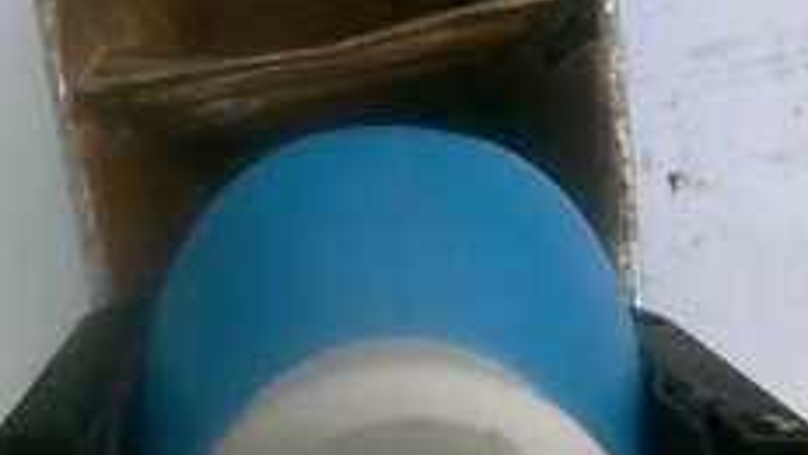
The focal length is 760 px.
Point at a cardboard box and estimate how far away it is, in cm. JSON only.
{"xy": [274, 8], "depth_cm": 29.9}
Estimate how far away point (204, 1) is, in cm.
28.1
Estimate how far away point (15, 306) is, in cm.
33.3
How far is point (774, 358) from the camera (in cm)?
30.0
